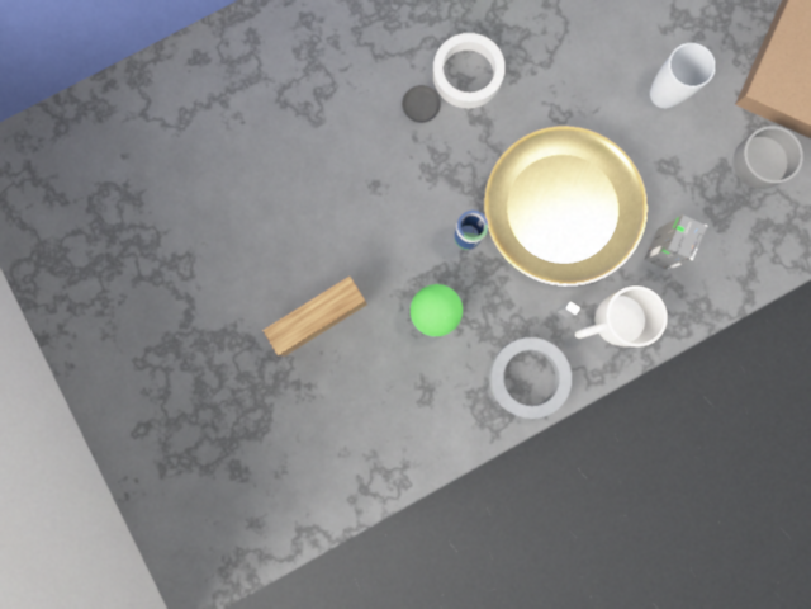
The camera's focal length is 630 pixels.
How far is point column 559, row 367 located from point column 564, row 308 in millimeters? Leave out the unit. 80
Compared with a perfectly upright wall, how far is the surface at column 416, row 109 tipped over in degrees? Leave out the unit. 89
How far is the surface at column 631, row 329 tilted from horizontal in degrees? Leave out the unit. 0
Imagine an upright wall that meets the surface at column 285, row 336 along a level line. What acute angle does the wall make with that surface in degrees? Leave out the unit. 90
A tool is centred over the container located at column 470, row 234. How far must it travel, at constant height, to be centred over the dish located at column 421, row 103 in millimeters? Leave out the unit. 202
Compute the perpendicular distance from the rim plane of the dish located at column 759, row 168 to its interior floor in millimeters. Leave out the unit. 29
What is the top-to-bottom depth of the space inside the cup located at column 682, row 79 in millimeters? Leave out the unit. 81
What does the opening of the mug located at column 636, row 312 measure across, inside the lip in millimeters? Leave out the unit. 72
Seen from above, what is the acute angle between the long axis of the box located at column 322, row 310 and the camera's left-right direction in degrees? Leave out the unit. 32
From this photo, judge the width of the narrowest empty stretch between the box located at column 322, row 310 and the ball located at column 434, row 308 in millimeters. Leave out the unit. 60
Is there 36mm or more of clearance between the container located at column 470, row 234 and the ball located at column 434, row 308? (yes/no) yes
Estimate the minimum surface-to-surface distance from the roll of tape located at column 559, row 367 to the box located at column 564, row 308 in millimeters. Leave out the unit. 45
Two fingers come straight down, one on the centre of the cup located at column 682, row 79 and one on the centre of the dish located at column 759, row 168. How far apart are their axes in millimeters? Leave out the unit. 167
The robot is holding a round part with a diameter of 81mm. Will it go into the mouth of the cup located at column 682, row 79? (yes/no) no
